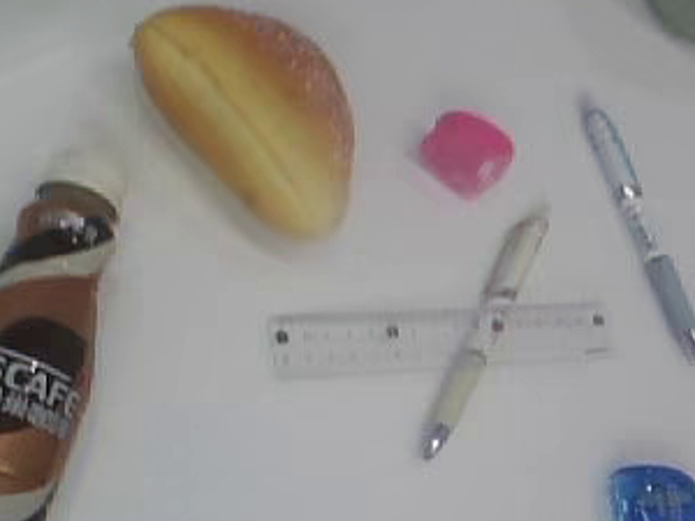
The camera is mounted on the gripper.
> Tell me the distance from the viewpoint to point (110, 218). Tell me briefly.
0.433 meters or so.
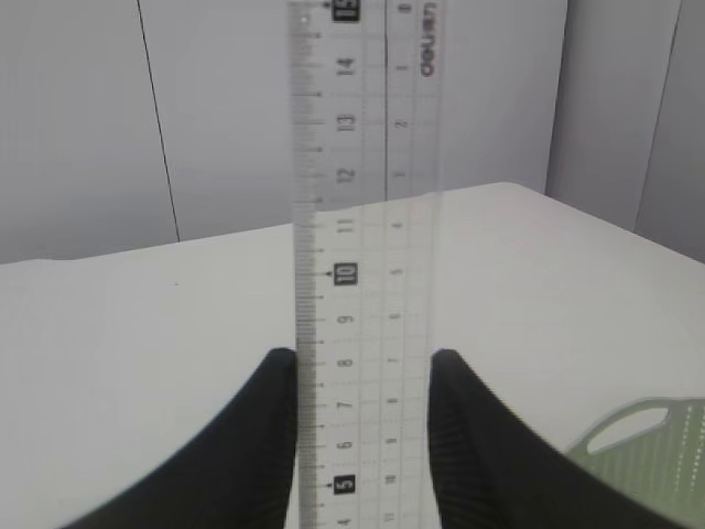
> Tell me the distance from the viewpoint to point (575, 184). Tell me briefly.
1.156 meters or so.
